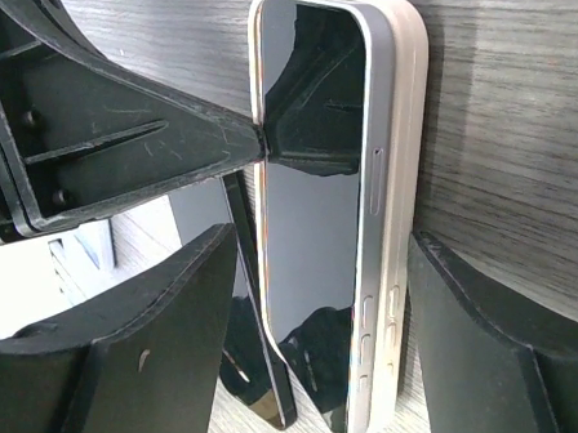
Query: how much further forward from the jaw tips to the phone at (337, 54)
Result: Around 1.1 inches.
